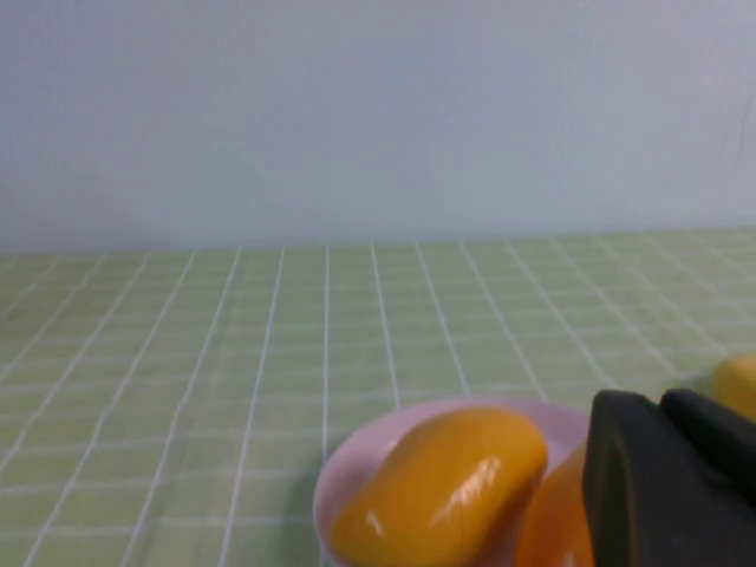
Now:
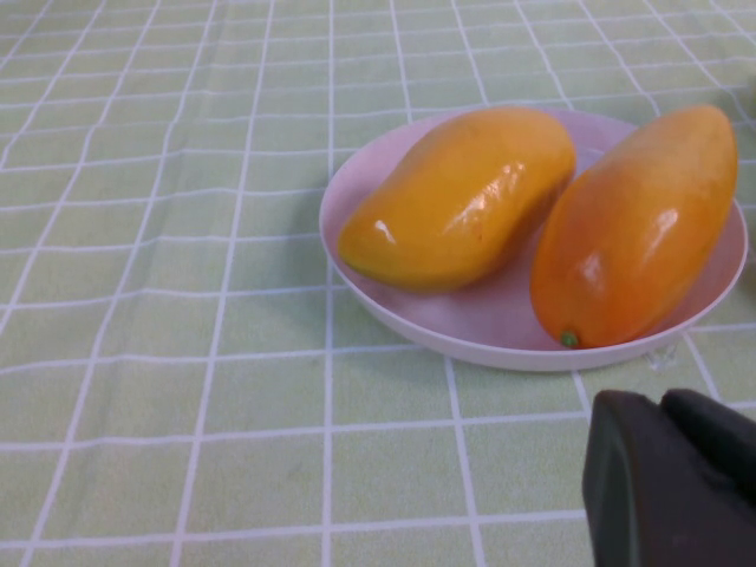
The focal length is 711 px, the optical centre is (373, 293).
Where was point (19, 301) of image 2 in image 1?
out of view
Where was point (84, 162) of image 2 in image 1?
[95, 443]
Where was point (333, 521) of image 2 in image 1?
out of view
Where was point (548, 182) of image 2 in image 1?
[524, 474]
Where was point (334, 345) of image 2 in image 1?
out of view
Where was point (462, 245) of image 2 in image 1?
[447, 537]
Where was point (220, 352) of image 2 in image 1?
out of view
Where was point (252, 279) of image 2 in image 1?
[246, 566]
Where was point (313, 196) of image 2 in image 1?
[308, 476]
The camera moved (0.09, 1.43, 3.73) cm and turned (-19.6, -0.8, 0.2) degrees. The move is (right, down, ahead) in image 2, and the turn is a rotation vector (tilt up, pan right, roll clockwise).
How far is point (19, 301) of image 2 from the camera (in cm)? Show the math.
In image 1: out of view, so can't triangulate
Depth ≈ 31.8 cm
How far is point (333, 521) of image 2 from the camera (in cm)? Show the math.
In image 1: out of view, so can't triangulate
Depth ≈ 23.0 cm
